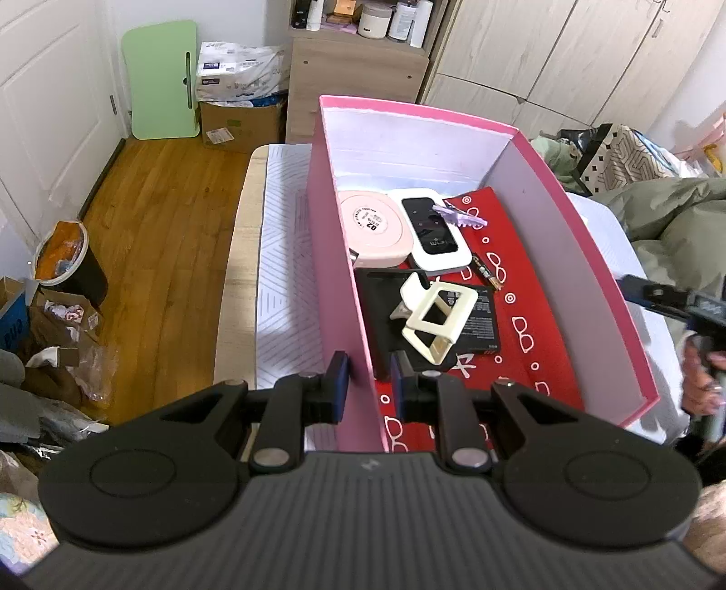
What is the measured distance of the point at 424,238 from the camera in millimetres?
301

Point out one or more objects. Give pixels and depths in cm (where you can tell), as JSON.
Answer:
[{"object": "round pink case", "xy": [375, 227], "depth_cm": 27.3}, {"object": "lilac hair clip", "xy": [458, 217], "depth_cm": 30.2}, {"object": "white pocket router", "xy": [434, 227], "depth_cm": 31.1}, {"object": "pink box", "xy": [338, 254]}]

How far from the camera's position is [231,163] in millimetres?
1315

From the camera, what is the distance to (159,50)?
3.224 ft

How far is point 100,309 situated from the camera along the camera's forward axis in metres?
0.872

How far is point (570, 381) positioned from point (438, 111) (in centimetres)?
26.3

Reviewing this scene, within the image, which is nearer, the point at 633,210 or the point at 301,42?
the point at 633,210

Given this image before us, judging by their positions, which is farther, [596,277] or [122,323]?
[122,323]

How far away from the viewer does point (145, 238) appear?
1.046 m

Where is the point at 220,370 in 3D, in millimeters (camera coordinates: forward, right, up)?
(227, -109, -67)

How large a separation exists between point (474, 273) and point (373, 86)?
0.992 metres

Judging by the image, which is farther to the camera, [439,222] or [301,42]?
[301,42]

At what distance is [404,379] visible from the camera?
0.109m

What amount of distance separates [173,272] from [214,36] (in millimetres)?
1004

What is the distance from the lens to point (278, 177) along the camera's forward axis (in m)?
0.333

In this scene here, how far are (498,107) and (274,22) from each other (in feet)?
3.128

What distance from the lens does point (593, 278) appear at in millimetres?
233

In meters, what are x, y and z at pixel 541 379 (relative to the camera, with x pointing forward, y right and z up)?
(0.249, 0.144, -0.083)
